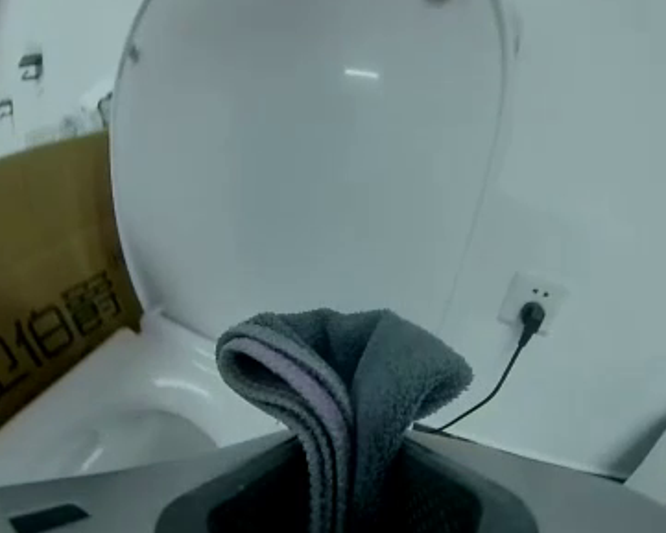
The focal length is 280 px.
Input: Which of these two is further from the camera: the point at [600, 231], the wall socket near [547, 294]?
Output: The wall socket near [547, 294]
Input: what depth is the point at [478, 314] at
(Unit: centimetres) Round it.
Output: Approximately 38cm
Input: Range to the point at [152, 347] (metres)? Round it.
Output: Approximately 0.29m
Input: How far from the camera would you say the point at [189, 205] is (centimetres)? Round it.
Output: Approximately 24cm
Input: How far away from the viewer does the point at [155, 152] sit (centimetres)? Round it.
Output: Approximately 23cm
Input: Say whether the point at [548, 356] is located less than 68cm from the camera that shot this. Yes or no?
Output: Yes
